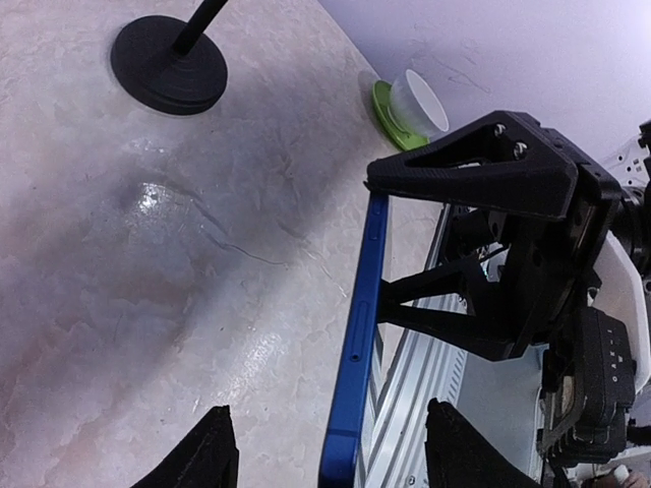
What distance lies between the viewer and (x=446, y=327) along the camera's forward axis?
171mm

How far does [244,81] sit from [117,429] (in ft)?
1.066

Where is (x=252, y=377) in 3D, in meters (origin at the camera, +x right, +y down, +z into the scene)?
(-0.051, 0.092, 0.234)

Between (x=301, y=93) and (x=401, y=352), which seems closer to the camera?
(x=401, y=352)

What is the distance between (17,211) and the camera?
0.507 feet

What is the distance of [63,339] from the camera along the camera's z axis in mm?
156

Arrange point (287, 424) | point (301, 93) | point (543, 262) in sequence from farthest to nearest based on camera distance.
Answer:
point (301, 93)
point (287, 424)
point (543, 262)

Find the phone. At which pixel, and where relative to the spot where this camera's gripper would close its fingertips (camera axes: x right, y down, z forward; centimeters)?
(363, 316), offset (0.9, -3.0, 0.6)

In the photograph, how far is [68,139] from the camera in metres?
0.190

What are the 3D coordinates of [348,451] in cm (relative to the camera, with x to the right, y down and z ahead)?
(0.5, 4.6, 7.0)

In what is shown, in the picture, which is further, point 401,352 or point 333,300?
point 401,352

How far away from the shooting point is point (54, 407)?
0.452ft

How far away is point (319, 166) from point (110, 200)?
0.224 m

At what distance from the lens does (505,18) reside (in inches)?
20.11

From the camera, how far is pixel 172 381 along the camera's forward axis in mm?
194

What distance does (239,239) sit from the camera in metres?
0.270

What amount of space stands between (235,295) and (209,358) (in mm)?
51

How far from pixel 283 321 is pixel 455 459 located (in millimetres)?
214
